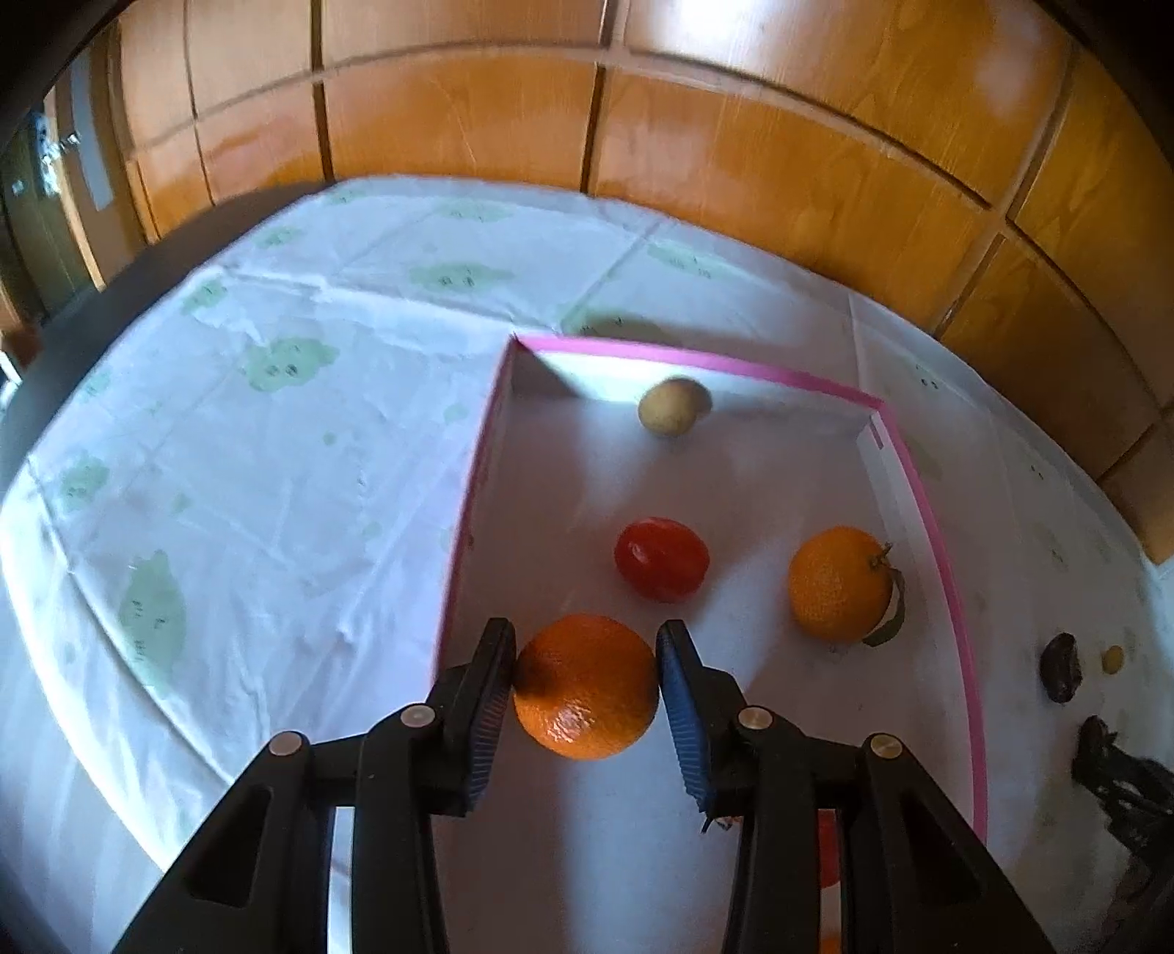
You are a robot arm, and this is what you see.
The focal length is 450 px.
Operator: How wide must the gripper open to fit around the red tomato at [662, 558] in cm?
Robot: 3.1 centimeters
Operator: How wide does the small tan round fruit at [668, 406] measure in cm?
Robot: 2.3 centimeters
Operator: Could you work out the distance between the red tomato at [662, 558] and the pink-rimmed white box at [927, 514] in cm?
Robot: 12.9 centimeters
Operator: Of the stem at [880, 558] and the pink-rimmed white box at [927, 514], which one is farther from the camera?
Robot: the pink-rimmed white box
